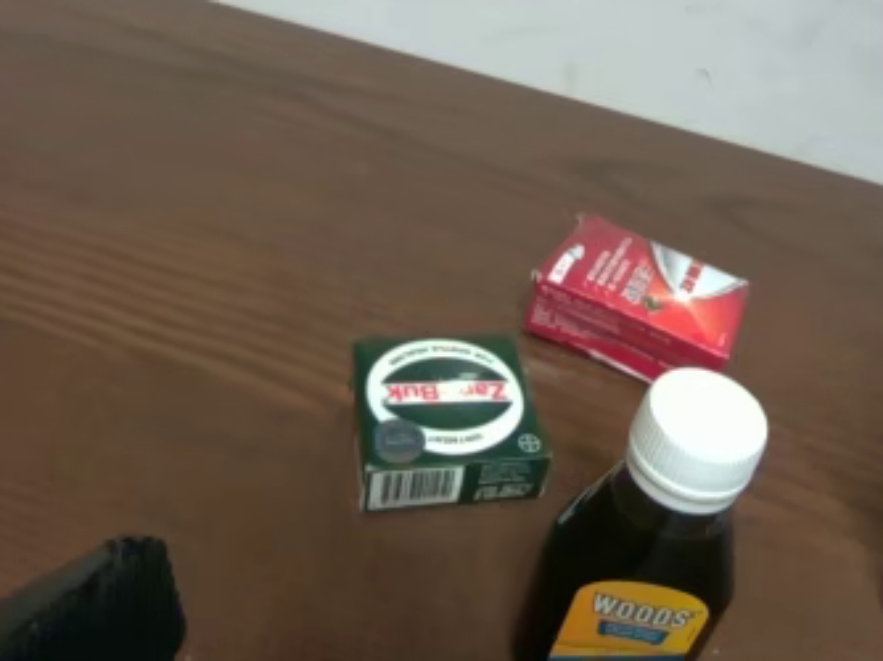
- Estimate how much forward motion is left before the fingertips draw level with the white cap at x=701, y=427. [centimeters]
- Approximately 8.9 cm
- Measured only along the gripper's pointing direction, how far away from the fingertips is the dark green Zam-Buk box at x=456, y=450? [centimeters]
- Approximately 16.0 cm
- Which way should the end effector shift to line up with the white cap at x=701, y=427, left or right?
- Right
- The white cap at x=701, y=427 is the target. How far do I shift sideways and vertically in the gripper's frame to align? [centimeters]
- Right by 3.2 cm / down by 4.5 cm
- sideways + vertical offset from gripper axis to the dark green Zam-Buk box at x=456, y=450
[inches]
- Left by 1.4 in / down by 4.2 in
